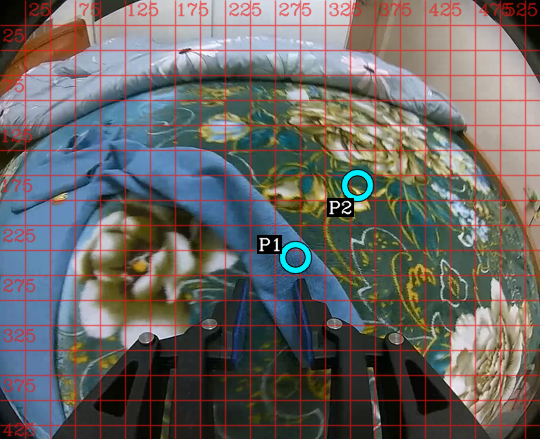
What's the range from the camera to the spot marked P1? 127 mm
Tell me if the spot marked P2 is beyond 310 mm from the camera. No
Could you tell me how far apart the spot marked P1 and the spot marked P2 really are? 124 mm
